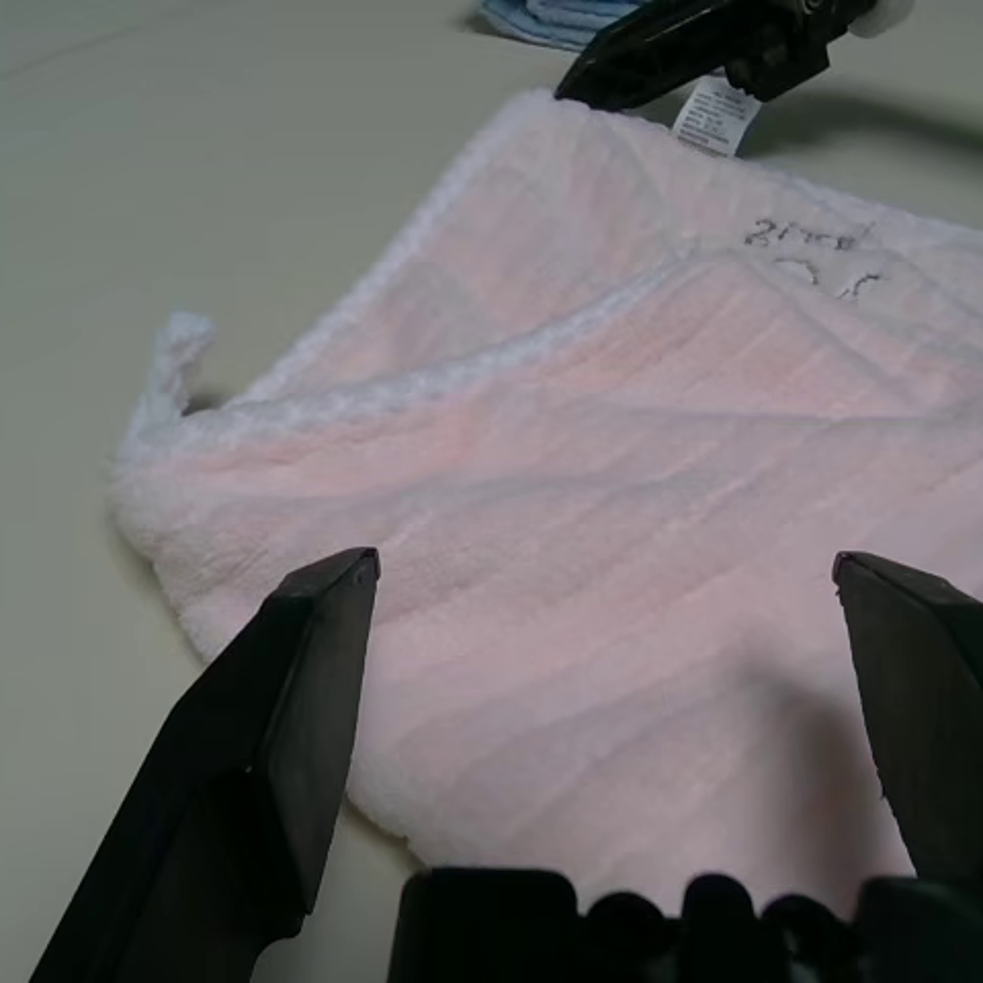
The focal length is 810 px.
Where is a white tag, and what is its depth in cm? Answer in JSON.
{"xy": [715, 117], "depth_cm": 33.8}
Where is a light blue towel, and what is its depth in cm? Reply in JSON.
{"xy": [537, 29], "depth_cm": 44.1}
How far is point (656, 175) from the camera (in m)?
0.295
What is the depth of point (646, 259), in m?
0.271
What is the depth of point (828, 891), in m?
0.137
